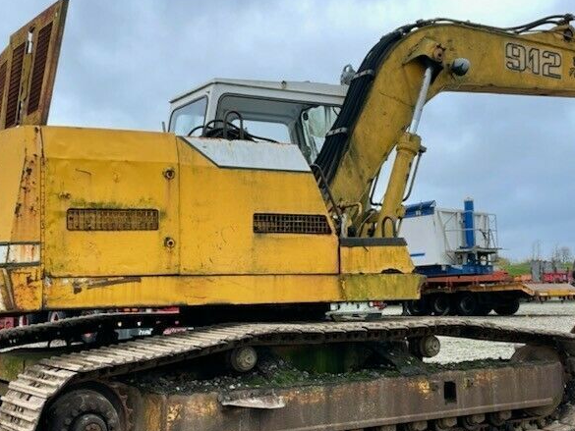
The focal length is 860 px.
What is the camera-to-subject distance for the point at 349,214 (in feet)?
23.9

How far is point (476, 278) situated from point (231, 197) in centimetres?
2062

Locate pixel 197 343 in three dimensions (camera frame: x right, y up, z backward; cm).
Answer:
(-61, -86, -578)

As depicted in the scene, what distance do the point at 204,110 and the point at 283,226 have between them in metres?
1.49

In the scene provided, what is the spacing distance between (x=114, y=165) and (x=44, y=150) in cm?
48

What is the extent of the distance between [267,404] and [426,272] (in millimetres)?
21326

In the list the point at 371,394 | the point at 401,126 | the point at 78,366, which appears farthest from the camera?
the point at 401,126

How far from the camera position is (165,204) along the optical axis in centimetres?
609

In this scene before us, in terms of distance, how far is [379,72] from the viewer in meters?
7.73

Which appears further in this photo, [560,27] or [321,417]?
[560,27]

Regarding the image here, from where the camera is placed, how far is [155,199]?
607cm

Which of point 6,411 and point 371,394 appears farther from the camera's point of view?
point 371,394

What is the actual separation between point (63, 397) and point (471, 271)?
71.1 feet

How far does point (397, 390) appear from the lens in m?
6.82

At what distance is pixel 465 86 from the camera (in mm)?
8582

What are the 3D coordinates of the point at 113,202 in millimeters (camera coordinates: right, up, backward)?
(-1201, 88, -5961)

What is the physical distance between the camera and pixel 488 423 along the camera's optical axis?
7560 mm

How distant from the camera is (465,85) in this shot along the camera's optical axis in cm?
856

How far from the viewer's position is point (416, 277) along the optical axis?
705 cm

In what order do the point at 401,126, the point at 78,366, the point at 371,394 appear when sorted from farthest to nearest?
the point at 401,126 > the point at 371,394 > the point at 78,366

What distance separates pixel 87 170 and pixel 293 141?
2324 millimetres

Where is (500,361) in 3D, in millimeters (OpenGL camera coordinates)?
(1910, -1312, -7675)

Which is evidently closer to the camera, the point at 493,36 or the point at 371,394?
the point at 371,394
